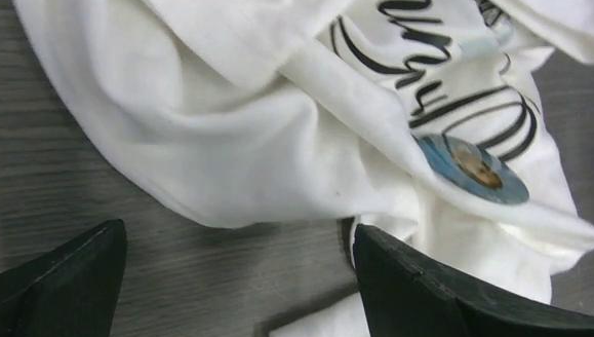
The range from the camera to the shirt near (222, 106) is 6 inches.
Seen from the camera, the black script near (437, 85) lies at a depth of 8 inches.
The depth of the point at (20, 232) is 5 inches.
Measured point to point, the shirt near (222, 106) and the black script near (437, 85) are 4 inches apart.
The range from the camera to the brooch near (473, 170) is 7 inches.
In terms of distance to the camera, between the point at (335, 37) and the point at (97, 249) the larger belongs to the point at (335, 37).
